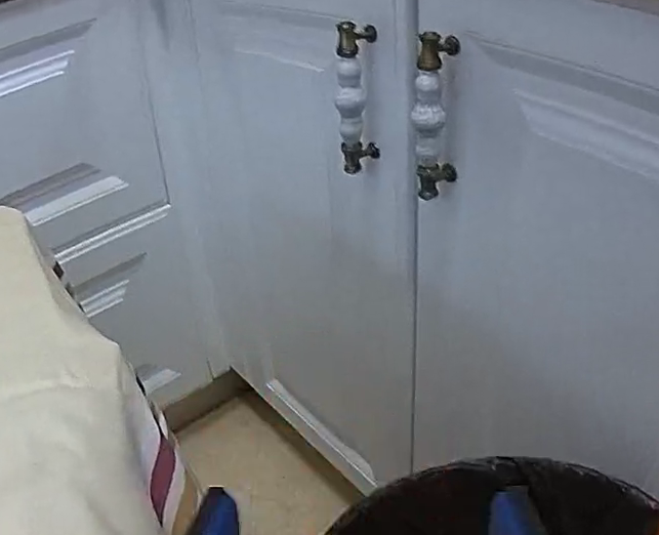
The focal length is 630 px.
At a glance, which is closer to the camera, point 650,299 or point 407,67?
point 650,299

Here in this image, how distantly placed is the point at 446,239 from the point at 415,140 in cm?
7.8

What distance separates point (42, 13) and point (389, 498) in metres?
0.59

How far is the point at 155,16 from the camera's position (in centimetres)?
69.0

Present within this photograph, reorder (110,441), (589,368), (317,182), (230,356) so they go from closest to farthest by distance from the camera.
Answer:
(110,441), (589,368), (317,182), (230,356)

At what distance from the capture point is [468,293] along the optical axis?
0.48 meters

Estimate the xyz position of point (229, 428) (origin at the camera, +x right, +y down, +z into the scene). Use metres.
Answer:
(-0.168, 0.263, 1.012)

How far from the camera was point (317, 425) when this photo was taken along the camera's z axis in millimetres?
823

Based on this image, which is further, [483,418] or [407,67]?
[483,418]

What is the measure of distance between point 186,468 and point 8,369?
0.09 meters

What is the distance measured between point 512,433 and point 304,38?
0.37 m

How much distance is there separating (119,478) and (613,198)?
0.982 ft

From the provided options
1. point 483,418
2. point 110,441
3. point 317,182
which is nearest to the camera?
point 110,441

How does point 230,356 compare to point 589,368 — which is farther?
point 230,356

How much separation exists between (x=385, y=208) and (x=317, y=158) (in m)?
0.09

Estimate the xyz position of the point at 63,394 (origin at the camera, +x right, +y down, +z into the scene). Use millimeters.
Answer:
(-103, 46, 225)

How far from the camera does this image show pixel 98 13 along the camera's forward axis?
2.116 ft

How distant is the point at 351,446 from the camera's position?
77.3cm

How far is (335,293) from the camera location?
641 millimetres

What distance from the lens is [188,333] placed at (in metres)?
0.93

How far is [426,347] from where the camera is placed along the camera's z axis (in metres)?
0.55

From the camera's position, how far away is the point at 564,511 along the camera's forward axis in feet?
1.28

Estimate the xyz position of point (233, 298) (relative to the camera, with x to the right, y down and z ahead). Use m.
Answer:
(-0.133, 0.042, 0.869)
